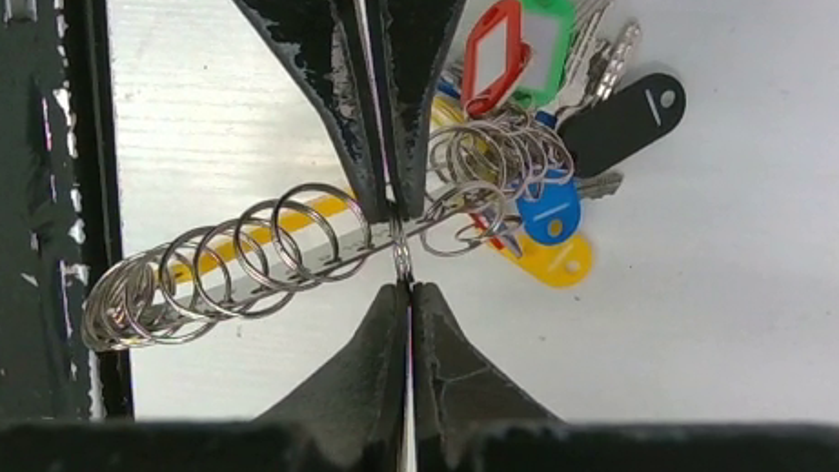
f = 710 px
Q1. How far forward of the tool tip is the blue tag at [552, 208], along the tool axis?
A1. 7.5 cm

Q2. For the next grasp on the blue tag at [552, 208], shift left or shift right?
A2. right

